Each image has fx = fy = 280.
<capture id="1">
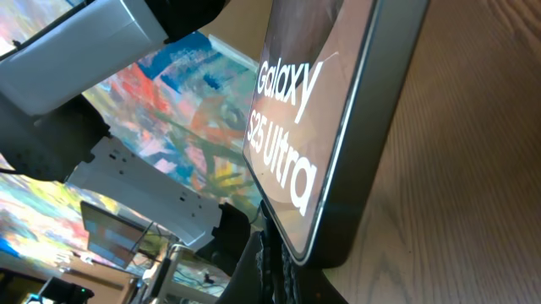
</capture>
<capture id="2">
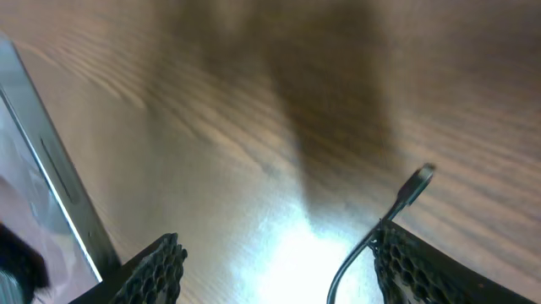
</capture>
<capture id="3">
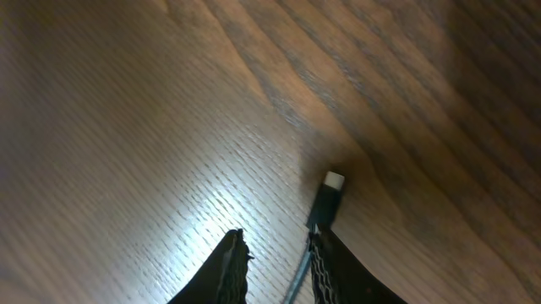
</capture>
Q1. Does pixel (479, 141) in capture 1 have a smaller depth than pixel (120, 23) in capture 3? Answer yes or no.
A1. No.

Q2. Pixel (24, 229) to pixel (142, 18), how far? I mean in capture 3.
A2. ~15.1 centimeters.

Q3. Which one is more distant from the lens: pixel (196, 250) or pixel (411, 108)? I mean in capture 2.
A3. Pixel (196, 250).

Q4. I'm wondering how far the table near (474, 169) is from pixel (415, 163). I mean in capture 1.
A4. ~7.4 centimeters.

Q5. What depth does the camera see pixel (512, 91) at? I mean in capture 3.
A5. ~11.7 centimeters.

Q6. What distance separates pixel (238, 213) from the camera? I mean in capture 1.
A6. ~44.4 centimeters.

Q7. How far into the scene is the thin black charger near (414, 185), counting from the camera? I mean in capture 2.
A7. ~19.8 centimeters.

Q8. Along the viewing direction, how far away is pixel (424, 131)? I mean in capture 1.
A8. ~35.3 centimeters.

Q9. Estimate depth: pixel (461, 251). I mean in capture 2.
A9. ~18.8 centimeters.

